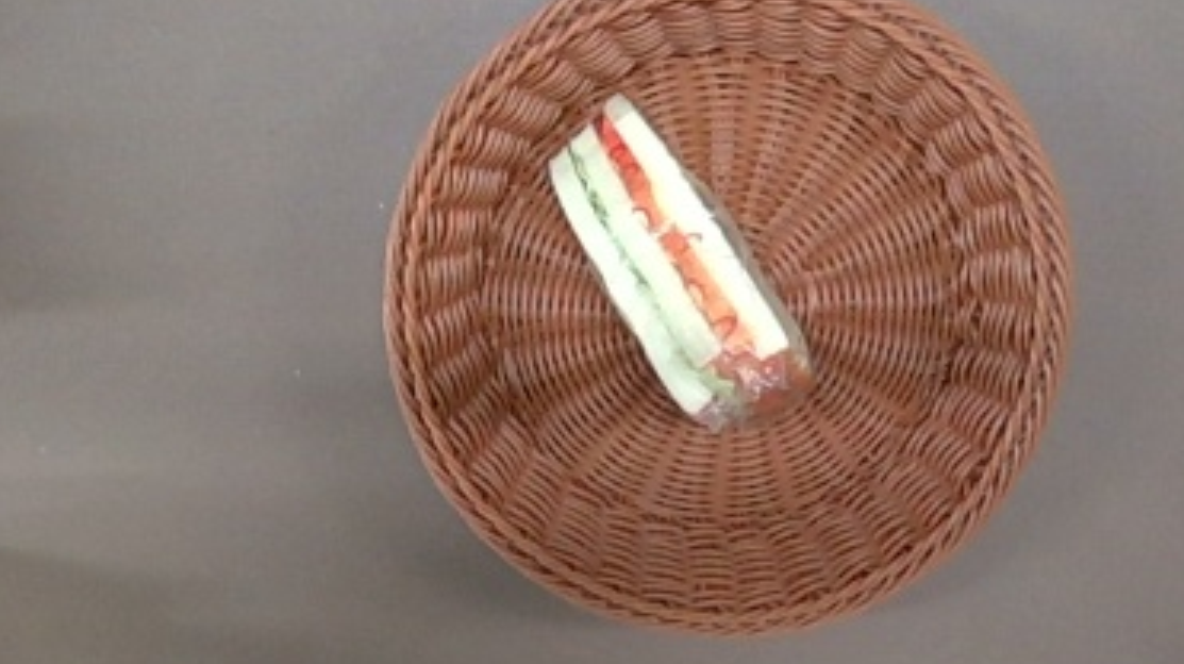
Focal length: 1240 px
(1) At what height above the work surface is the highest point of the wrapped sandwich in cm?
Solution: Its top is 13.0 centimetres up.
